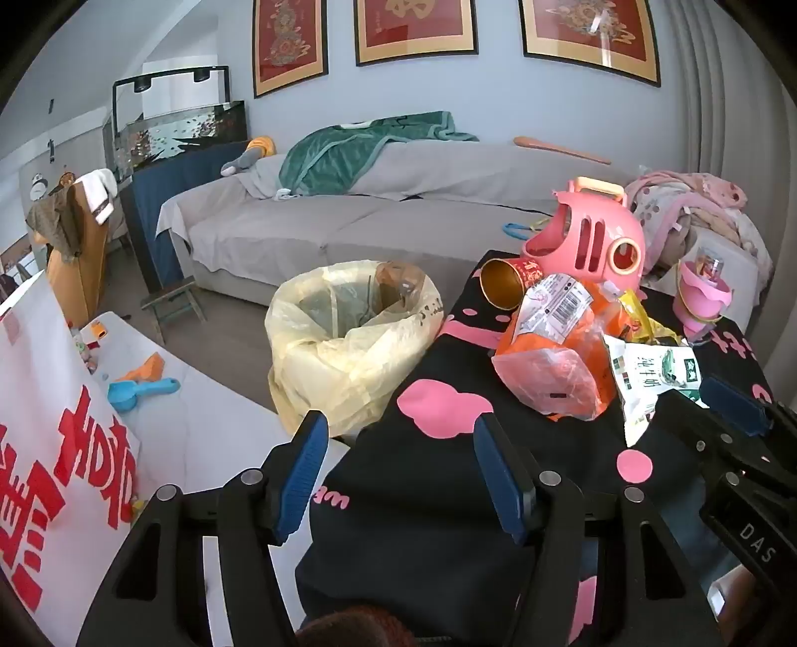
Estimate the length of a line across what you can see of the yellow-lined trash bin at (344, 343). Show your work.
True span ≈ 18.0 cm
Edge pixels: (271, 353), (429, 345)
Span in pixels = √((429 - 271)² + (353 - 345)²) = 158 px
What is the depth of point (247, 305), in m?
1.428
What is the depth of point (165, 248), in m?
1.430
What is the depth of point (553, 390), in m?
0.225
